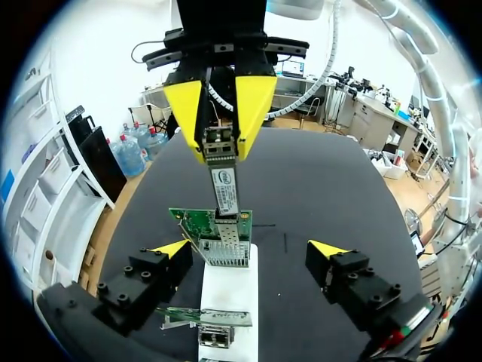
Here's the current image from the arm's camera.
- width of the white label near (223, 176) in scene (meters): 0.012
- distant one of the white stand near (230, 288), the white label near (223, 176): white stand
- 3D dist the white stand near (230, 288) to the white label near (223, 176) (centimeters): 18.0
